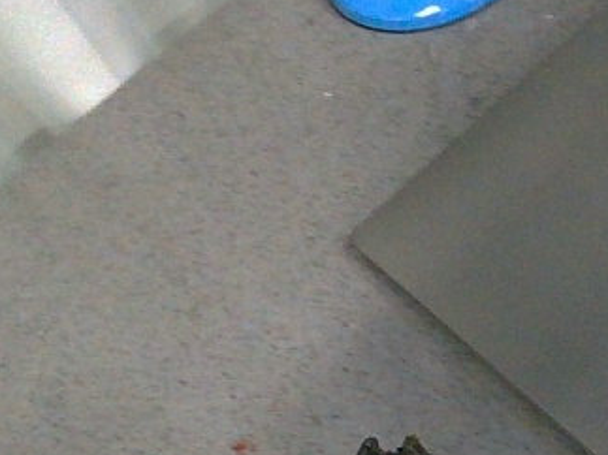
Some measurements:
the depth at the point at (580, 168)? Round it. Reply in plain English. Maybe 0.39 metres.
the depth at the point at (270, 431)? Round it. Reply in plain English. Maybe 0.36 metres.
the depth at the point at (605, 93)? Round it. Reply in plain English. Maybe 0.41 metres.
the depth at the point at (91, 239)? Round it. Reply in plain English. Maybe 0.47 metres.
the depth at the point at (61, 109)? Round it. Reply in plain English. Maybe 0.54 metres.
the depth at the point at (320, 328)? Round it. Reply in plain English. Maybe 0.39 metres.
What's the depth to the point at (4, 138)? Round it. Reply in plain English. The depth is 0.54 metres.
